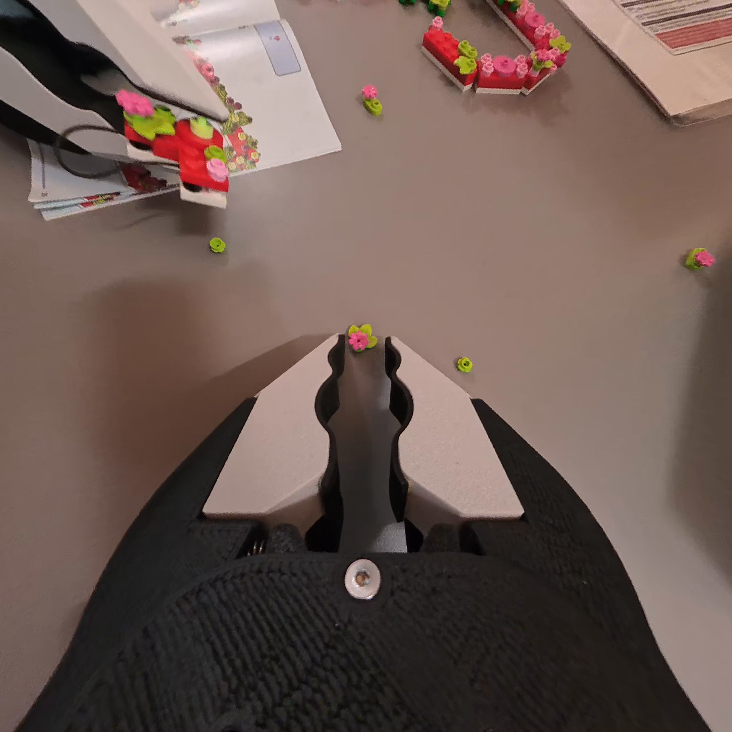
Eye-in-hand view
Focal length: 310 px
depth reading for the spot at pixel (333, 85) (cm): 20.9
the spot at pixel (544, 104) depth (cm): 22.0
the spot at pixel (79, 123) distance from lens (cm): 12.9
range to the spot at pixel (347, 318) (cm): 16.4
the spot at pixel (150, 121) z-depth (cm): 10.8
